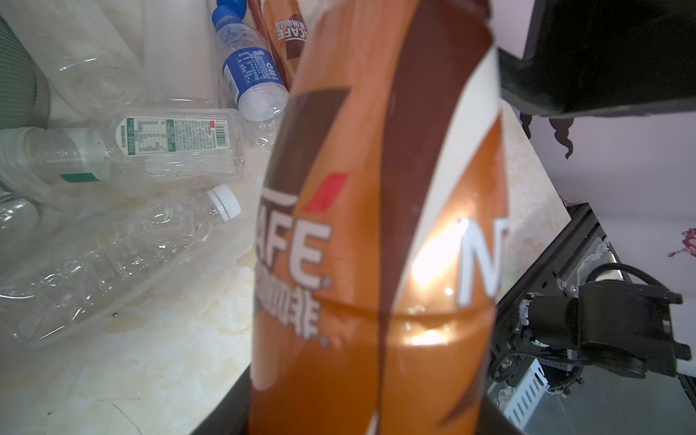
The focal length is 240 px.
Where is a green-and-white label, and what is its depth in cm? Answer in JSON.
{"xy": [143, 135], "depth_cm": 18.9}
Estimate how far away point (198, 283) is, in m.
0.23
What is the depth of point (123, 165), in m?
0.18
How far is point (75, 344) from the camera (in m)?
0.19
